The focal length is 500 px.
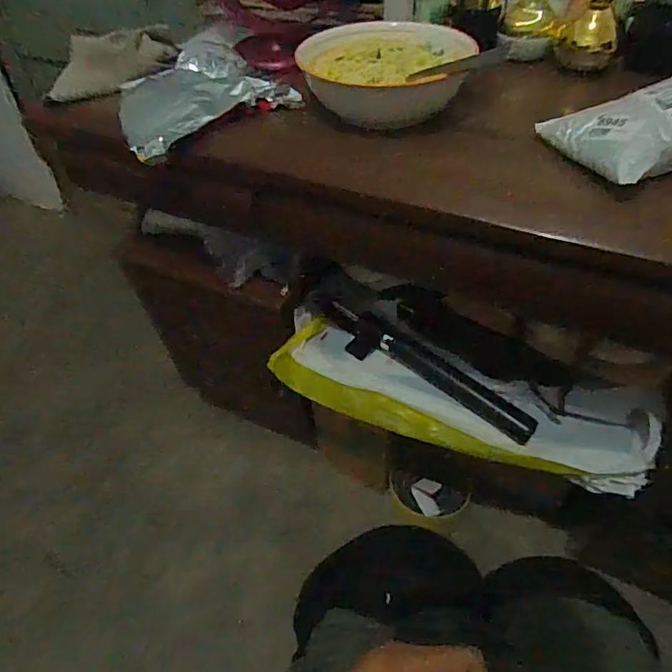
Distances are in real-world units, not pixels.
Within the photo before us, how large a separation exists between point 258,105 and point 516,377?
1.451ft

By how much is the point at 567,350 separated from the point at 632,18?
379mm

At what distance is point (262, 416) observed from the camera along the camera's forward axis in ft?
3.15

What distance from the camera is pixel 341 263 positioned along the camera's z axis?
0.70m

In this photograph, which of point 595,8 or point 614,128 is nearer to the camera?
point 614,128

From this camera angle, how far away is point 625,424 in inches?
22.92

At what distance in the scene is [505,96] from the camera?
65.1 cm

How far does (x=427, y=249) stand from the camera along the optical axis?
671 mm

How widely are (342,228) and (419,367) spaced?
216 mm

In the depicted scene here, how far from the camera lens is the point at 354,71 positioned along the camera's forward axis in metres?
0.50

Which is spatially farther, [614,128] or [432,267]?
[432,267]

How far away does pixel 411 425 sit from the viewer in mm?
660

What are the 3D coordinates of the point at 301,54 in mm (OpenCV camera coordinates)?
(-34, -279, 499)

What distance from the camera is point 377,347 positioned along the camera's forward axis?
70.9 centimetres

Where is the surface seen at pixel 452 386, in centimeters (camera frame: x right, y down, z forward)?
(15.7, 6.8, 67.7)

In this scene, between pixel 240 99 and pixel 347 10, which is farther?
pixel 347 10

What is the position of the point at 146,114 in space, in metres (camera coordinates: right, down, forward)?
(-0.205, -0.240, 0.546)

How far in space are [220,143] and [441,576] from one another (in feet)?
1.59

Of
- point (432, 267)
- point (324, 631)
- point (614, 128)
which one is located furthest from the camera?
point (432, 267)

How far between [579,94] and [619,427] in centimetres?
40.0

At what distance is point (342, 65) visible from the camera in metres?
0.50

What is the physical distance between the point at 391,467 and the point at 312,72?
634 millimetres

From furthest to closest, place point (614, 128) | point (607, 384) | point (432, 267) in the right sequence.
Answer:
point (432, 267) > point (607, 384) > point (614, 128)
